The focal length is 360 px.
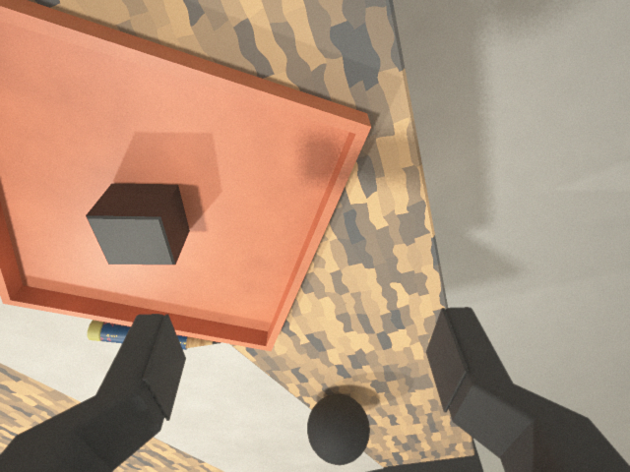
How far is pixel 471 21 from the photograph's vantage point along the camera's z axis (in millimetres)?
921

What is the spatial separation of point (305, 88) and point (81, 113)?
0.405ft

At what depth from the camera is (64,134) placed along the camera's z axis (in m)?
0.21

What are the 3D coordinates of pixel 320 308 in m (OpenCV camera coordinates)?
(0.005, 0.062, 0.311)

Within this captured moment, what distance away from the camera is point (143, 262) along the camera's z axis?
0.22m

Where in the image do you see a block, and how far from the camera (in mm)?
(140, 223), 202 mm

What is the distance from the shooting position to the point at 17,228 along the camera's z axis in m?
0.25

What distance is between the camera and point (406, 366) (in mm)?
371

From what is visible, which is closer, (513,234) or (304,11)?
(304,11)

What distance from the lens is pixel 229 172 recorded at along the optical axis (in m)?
0.22

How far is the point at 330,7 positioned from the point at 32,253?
0.857ft

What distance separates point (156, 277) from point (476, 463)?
60.7cm

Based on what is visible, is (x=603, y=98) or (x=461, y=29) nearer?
(x=461, y=29)

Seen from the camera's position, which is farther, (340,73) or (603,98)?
(603,98)

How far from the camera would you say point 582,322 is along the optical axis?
1.72 meters

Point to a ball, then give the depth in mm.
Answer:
(338, 429), 356 mm

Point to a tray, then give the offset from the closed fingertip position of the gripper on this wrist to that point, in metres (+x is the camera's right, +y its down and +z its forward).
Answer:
(159,135), offset (-0.086, -0.089, 0.091)

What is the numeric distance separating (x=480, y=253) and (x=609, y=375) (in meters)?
1.35

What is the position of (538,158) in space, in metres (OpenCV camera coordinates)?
(0.720, -0.248, 1.169)

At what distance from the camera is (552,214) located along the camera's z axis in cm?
131.3
